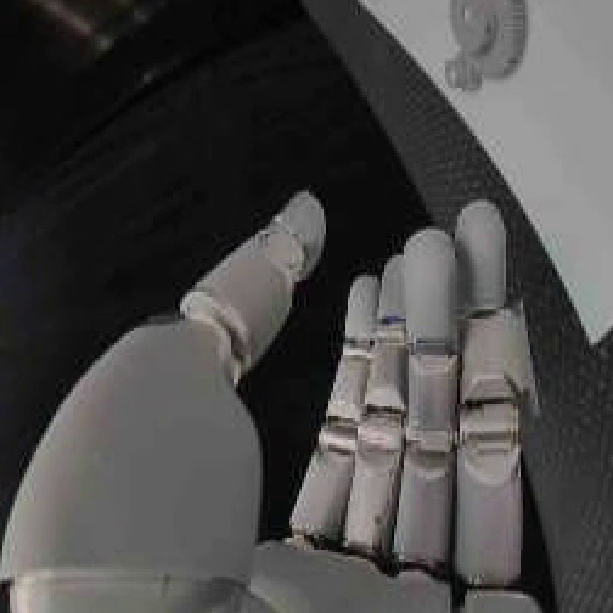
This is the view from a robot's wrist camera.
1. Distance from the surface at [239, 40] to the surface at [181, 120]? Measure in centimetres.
They're about 57.8 centimetres apart.
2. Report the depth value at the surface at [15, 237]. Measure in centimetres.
The surface at [15, 237] sits about 155.9 centimetres away.
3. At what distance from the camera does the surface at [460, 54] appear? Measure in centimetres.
Roughly 18.8 centimetres from the viewpoint.
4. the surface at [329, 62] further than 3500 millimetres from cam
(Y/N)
N
